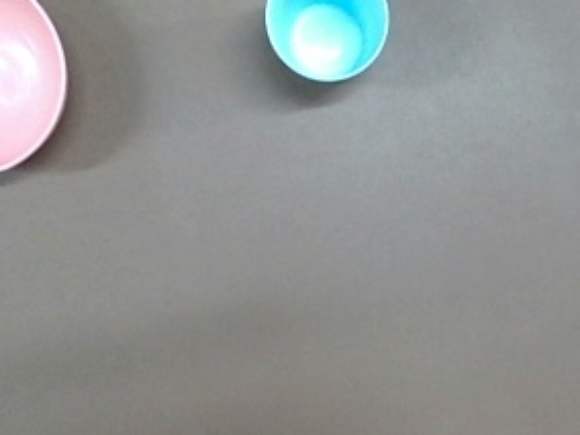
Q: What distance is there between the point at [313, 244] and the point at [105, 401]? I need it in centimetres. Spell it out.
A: twenty centimetres
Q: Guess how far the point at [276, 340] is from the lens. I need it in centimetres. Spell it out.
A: sixty centimetres
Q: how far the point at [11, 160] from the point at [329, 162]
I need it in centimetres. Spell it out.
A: twenty-two centimetres
